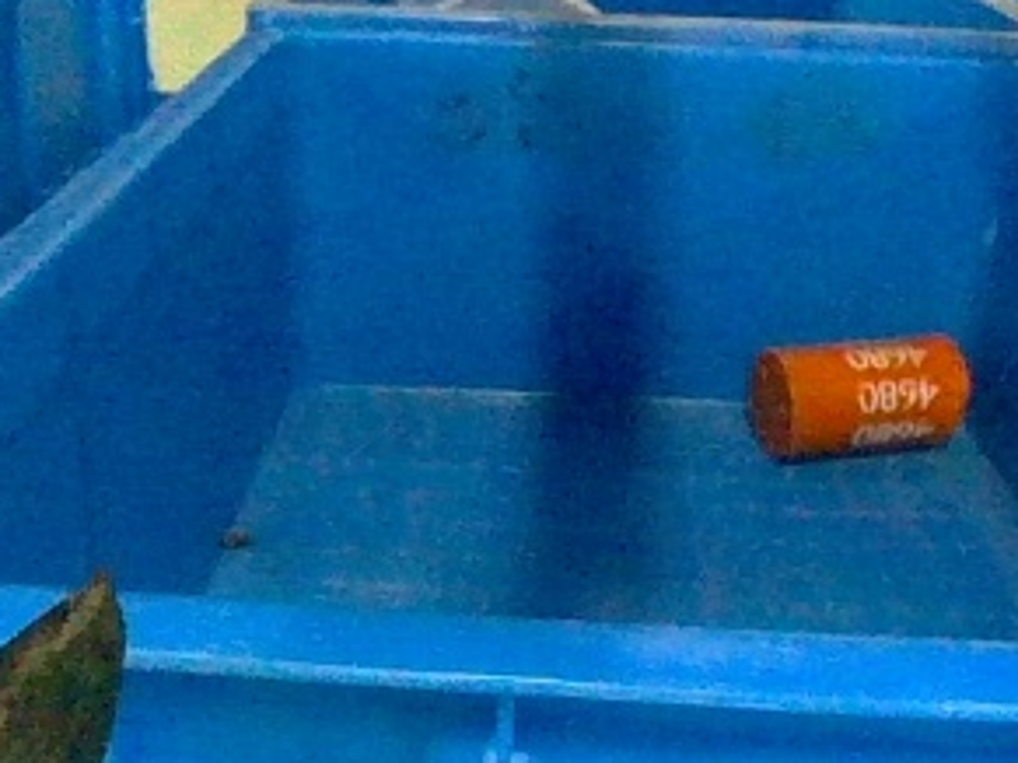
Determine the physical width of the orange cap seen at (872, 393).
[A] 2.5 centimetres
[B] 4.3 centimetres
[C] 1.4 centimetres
B

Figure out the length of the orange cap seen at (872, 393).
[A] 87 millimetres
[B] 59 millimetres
A

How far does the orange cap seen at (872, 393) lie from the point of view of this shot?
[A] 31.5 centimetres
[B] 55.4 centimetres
B

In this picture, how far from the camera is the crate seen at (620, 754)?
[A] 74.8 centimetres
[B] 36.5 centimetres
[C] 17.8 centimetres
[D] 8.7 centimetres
C

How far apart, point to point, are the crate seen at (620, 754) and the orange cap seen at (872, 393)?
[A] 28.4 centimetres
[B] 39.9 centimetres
B

